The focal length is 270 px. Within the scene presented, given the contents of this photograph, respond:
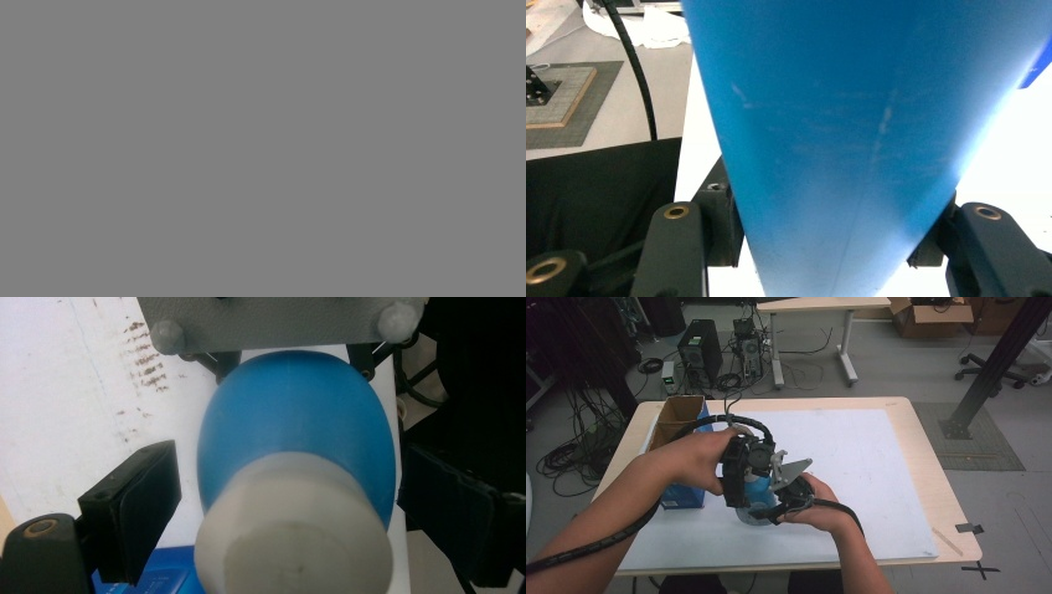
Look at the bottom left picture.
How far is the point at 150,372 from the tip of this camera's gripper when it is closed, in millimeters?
230

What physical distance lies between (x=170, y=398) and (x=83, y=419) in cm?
11.3

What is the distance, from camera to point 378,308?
0.270 ft

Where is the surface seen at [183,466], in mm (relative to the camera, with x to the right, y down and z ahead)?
(-93, 25, 311)

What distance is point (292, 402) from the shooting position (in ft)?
0.264

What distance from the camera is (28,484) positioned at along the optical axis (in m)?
0.348

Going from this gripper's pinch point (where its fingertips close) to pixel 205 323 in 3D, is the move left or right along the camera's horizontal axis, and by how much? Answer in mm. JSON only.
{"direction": "left", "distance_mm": 28}

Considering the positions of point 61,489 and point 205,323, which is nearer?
point 205,323

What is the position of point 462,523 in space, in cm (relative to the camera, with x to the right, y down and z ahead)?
(5.2, 2.0, 7.0)

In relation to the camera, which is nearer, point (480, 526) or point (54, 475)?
point (480, 526)

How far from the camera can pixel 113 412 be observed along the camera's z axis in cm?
30.2

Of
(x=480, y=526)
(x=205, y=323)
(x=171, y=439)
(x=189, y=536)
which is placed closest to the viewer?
(x=480, y=526)

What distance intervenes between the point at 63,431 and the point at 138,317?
16.6cm

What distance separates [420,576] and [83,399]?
131.8 cm

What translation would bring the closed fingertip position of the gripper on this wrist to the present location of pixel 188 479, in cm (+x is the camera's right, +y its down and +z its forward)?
(-9.7, 3.2, 20.0)

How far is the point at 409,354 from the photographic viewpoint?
2.620ft

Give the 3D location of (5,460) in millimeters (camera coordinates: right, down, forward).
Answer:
(-329, 19, 342)

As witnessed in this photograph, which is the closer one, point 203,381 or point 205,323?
point 205,323

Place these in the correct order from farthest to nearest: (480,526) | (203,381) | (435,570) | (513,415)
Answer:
(435,570)
(513,415)
(203,381)
(480,526)

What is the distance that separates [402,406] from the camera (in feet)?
2.581

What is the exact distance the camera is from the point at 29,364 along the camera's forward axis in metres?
0.299

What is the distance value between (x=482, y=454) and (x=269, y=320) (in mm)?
429

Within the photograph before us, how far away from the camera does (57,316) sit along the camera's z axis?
279mm

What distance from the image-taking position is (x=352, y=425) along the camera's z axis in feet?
0.312

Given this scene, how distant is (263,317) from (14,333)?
348 mm

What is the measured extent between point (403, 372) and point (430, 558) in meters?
0.802

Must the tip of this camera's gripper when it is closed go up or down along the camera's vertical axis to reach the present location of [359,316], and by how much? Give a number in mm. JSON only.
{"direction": "up", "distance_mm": 48}
